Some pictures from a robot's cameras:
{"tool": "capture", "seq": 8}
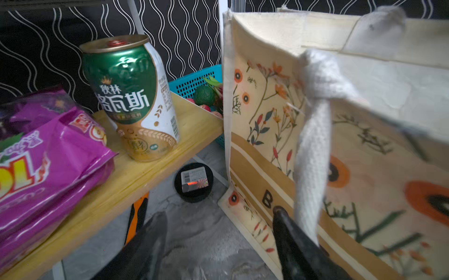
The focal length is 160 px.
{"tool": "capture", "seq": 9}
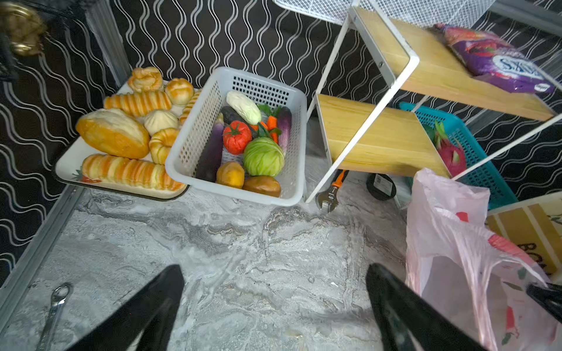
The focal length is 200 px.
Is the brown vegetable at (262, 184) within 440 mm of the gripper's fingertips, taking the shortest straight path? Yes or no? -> yes
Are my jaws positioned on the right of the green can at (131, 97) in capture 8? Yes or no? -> yes
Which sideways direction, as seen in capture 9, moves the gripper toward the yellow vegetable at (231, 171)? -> left
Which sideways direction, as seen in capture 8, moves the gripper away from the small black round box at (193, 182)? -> right
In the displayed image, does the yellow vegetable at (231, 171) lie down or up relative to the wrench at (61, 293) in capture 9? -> up
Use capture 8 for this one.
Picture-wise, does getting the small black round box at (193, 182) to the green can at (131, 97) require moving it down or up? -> up
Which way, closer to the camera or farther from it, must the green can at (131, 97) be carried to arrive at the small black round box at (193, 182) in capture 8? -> farther
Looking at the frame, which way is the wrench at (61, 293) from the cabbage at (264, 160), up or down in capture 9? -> down
